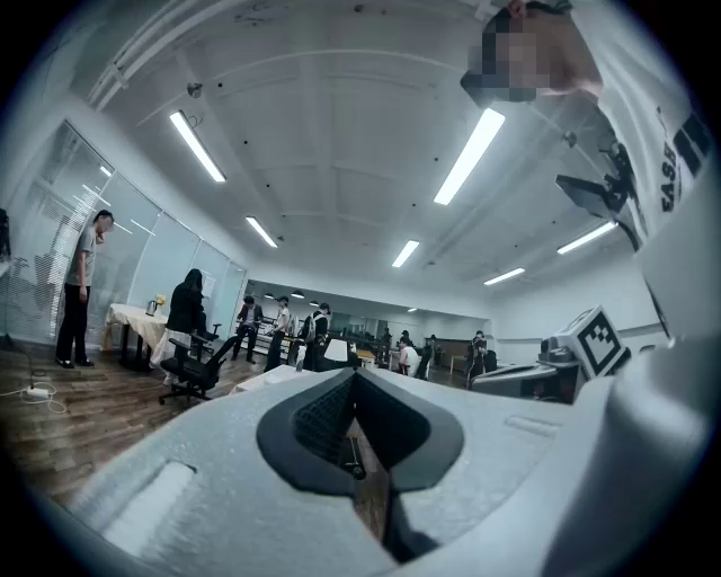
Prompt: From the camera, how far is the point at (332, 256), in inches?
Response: 198.9 in

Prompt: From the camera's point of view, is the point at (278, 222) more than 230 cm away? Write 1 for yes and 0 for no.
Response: 1

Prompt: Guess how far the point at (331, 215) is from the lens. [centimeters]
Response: 393.5 cm

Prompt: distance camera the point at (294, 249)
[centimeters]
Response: 507.4 cm

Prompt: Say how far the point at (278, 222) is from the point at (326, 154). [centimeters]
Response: 259.0 cm

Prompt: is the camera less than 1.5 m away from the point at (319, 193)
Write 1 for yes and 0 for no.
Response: 0

